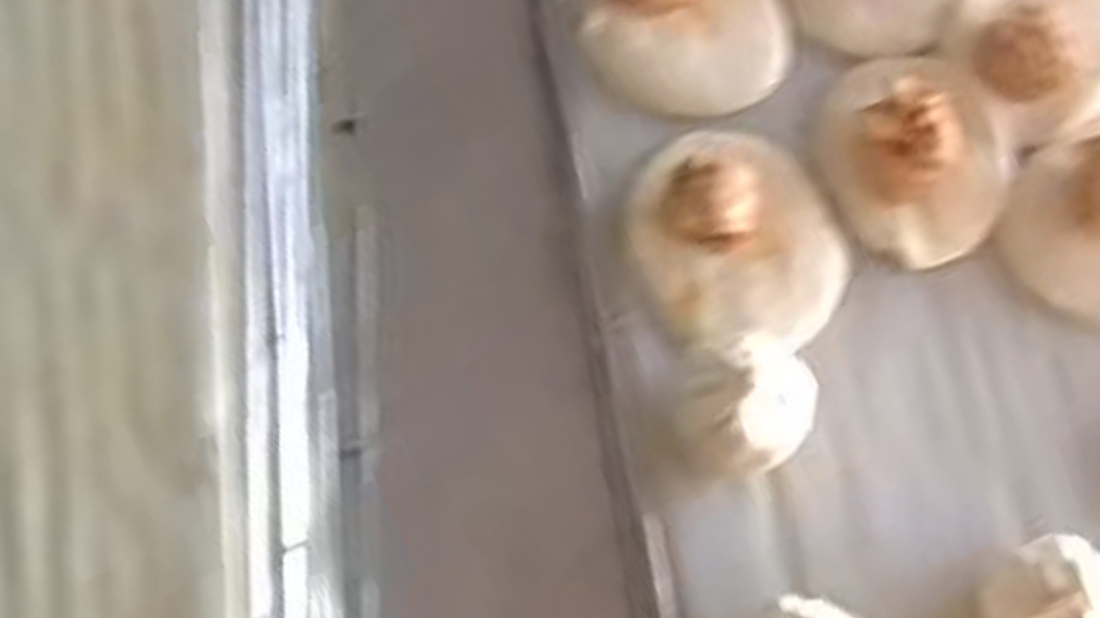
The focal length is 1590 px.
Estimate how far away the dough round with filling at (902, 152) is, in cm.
65.4
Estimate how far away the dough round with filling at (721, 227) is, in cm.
64.3
